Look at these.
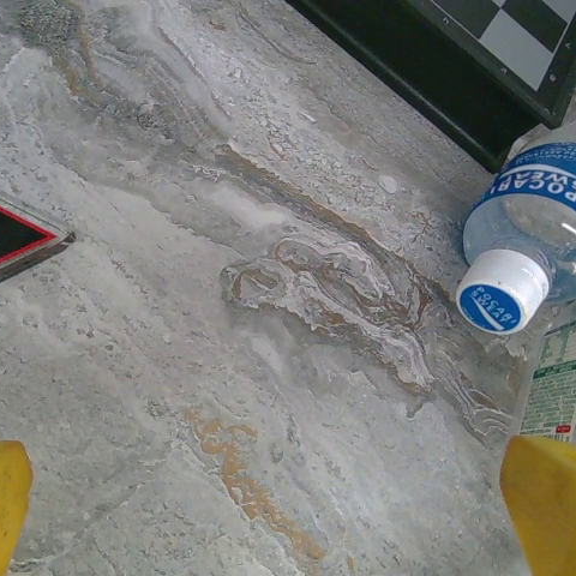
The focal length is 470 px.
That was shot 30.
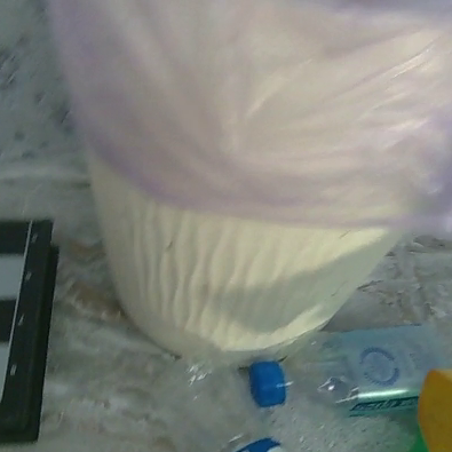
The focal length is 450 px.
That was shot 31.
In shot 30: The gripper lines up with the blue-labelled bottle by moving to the right.
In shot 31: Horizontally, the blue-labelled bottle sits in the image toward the right.
